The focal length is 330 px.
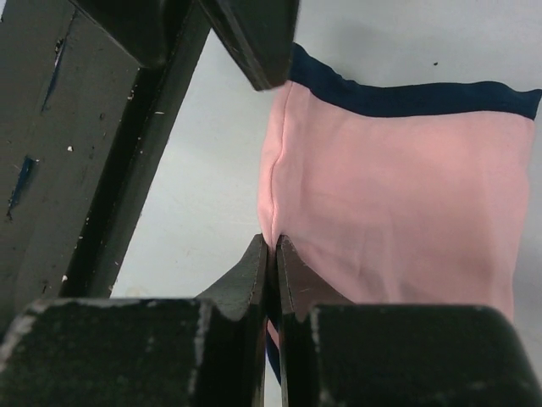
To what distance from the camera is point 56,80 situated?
0.227m

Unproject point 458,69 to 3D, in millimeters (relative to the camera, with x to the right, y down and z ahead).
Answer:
(99, -74, 177)

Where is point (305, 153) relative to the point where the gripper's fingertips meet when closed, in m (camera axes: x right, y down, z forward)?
(0.018, -0.045, 0.029)

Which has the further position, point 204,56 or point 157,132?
point 157,132

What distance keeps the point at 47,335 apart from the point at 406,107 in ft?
0.598

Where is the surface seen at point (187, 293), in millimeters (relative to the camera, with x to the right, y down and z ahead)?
(-56, 57, 212)

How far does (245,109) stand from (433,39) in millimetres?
112

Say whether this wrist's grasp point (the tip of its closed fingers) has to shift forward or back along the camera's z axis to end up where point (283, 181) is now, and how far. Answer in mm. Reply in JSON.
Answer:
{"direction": "forward", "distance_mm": 19}

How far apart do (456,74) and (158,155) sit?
7.50 inches

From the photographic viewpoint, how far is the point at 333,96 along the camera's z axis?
18.1 cm

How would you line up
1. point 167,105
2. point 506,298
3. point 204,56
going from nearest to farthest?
point 506,298
point 204,56
point 167,105

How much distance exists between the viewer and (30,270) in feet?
0.769

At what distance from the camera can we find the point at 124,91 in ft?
0.718

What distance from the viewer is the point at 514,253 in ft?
0.528

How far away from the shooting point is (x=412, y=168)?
0.172 meters

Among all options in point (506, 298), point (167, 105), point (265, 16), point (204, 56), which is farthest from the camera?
point (167, 105)

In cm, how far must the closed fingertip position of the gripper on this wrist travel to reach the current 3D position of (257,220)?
5.4

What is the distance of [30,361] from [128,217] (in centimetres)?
21.8

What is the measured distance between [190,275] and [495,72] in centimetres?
21.0

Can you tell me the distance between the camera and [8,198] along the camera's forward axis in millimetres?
236

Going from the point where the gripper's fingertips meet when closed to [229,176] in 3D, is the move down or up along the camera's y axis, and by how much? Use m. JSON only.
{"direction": "up", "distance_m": 0.035}

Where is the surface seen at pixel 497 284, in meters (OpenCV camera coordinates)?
(0.109, 0.038, 0.160)

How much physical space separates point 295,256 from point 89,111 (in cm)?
19.1

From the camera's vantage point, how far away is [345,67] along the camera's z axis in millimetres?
190

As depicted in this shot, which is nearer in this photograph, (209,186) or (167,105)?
(209,186)

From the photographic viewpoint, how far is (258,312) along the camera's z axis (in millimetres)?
69

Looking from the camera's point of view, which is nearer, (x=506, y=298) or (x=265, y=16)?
(x=265, y=16)
